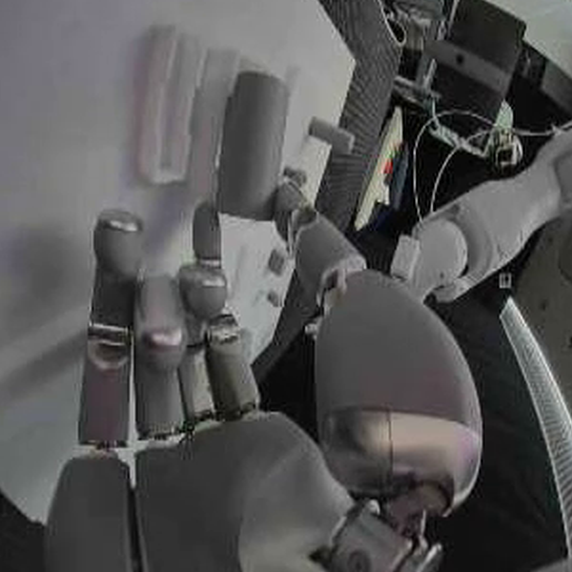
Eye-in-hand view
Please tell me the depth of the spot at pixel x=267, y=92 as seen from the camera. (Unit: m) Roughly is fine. roughly 0.11 m
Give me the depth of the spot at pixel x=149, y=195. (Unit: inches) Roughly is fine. roughly 4 in
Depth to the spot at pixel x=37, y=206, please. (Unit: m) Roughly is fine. roughly 0.07 m
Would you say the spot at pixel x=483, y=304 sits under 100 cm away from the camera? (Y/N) N
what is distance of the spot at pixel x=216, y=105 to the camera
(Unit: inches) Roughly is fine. roughly 5 in
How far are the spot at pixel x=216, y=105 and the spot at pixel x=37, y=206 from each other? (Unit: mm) roughly 98 mm
